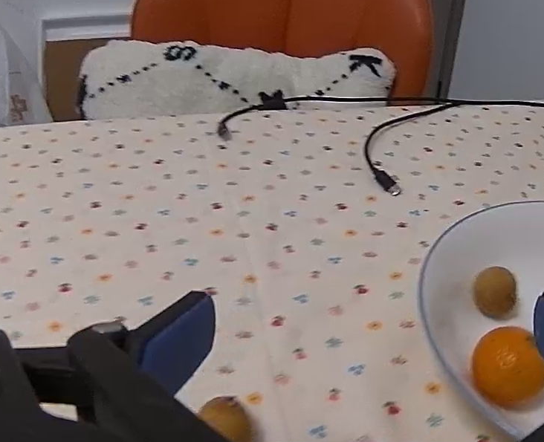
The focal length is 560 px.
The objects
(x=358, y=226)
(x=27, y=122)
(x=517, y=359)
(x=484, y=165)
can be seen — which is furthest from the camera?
(x=27, y=122)

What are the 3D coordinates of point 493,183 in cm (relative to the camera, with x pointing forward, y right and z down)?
(41.3, 17.4, -2.8)

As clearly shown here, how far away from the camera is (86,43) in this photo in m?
1.48

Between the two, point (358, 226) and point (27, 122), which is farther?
point (27, 122)

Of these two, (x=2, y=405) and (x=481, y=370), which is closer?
(x=2, y=405)

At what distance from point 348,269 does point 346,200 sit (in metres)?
0.08

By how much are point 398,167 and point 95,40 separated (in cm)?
130.4

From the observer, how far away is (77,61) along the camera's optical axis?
1502mm

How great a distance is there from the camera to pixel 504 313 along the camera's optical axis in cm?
28.5

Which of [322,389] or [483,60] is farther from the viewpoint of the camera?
[483,60]

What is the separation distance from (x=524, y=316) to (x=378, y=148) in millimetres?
216

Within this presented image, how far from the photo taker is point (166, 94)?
751 mm

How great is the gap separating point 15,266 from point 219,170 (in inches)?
6.83

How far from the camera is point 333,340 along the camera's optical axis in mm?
286

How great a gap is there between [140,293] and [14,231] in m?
0.12

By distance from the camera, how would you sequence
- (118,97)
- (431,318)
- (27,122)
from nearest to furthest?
(431,318), (118,97), (27,122)

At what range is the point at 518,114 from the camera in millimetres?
522

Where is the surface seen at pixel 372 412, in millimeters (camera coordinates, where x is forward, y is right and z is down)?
(247, 44, 91)

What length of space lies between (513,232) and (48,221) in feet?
1.01

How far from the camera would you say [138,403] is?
79 millimetres

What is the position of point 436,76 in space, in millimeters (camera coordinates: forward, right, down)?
(1795, 558, -497)

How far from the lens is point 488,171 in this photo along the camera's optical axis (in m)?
0.43

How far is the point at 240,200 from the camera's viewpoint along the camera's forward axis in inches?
15.47
